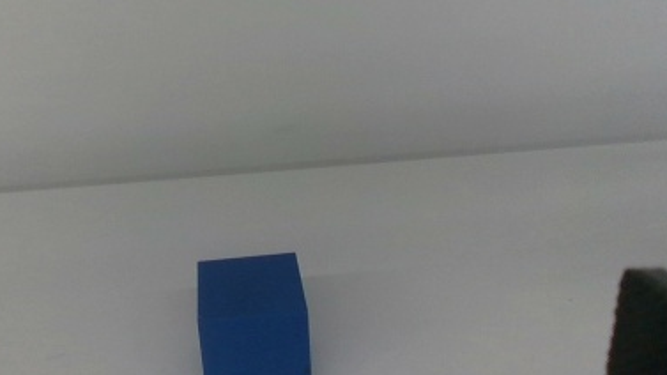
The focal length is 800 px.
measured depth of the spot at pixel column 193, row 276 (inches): 19
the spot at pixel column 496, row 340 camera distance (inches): 17
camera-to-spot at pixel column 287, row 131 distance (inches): 25
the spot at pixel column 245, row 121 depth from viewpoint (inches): 24
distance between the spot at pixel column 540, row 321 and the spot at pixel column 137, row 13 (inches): 13
